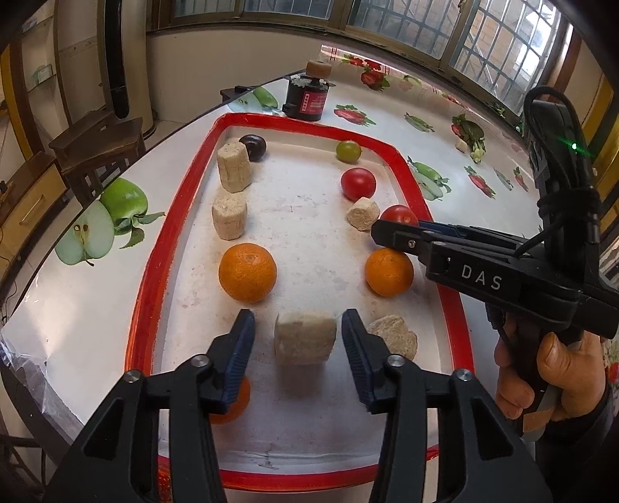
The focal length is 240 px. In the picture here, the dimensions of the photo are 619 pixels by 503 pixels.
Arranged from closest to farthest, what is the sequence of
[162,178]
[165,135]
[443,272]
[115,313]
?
[443,272] → [115,313] → [162,178] → [165,135]

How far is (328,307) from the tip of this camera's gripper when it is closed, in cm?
3.2

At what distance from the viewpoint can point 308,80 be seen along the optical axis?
27.2 cm

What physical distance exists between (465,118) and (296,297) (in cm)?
67.0

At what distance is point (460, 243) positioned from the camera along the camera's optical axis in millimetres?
100

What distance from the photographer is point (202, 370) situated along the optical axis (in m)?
0.072

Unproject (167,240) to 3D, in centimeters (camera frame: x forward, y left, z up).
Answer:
(13.5, 8.2, 0.8)

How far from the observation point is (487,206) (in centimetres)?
29.4

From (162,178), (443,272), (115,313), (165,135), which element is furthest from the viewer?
(165,135)

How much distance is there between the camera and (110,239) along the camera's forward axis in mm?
144

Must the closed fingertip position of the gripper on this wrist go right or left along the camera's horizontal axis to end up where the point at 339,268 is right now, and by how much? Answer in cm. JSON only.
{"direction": "right", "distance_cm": 3.1}

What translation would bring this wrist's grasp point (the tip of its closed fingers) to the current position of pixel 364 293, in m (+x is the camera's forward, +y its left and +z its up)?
(0.035, -0.048, 0.006)

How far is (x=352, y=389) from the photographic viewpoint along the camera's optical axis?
0.127 m

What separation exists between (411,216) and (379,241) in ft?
0.123

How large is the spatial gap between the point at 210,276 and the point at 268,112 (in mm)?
264

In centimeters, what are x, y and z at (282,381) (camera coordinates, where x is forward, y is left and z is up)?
(12.4, 0.8, -7.3)

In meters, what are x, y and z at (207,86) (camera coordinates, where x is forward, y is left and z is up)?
(1.293, 0.632, 1.182)

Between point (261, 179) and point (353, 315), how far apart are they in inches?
5.93

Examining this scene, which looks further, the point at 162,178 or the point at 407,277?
the point at 162,178

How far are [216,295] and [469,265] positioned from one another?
14.1cm

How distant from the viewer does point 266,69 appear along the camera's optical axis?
3.695 ft

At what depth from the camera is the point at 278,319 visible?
0.379ft

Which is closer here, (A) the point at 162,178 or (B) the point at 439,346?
(B) the point at 439,346

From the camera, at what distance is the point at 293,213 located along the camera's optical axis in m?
0.193

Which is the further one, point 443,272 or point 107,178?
point 107,178

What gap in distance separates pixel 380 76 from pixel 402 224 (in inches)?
21.31

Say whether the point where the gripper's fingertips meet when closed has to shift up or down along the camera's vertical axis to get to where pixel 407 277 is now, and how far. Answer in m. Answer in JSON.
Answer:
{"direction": "up", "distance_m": 0.019}
